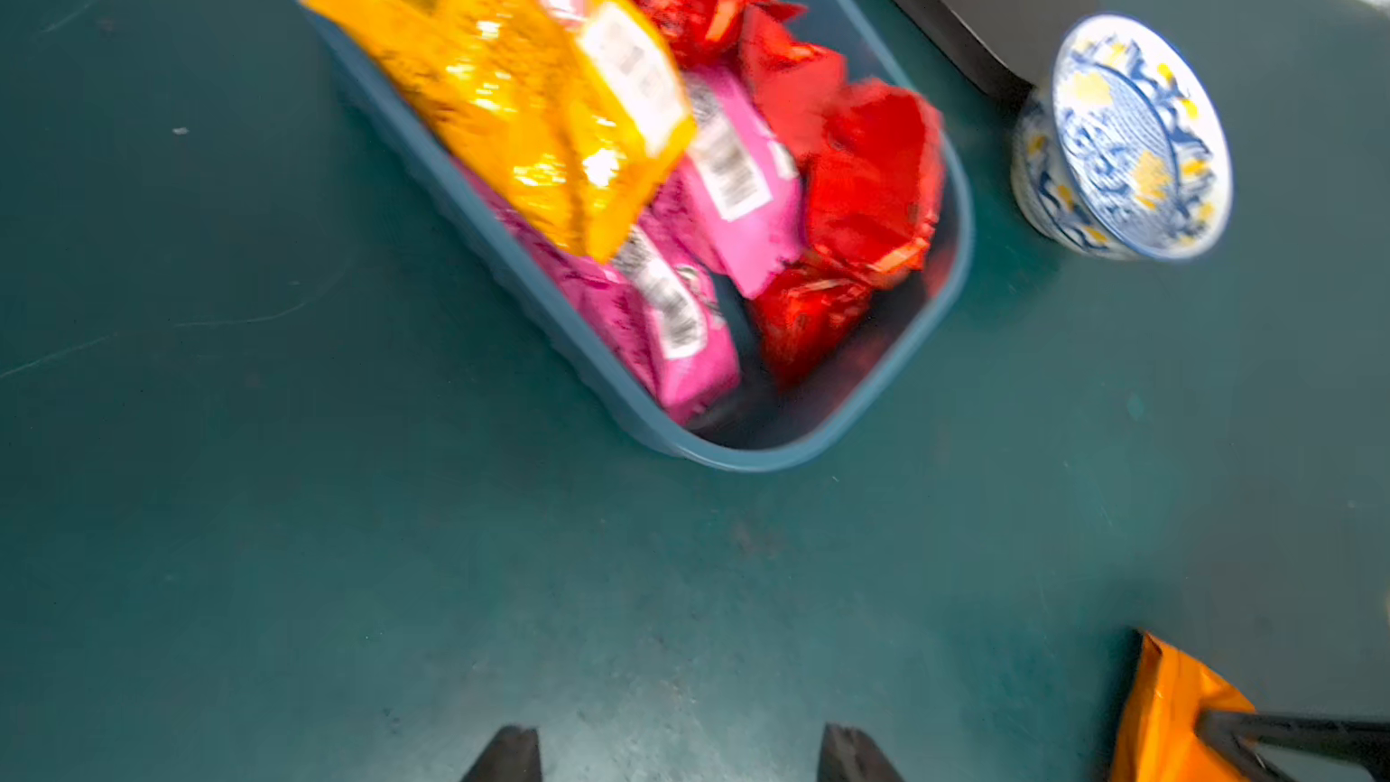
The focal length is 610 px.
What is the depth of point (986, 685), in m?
0.274
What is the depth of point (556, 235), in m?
0.191
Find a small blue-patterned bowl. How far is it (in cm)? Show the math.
Position in the image: (1121, 170)
Opposite edges: (1073, 250), (1187, 65)
Apparent size = √((1187 − 1073)² + (250 − 65)²) = 217 px
Actual size ≈ 11.6 cm
Distance = focal length × actual size ÷ apparent size = 610 × 11.6 ÷ 217 = 32.6 cm
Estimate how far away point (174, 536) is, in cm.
18.7
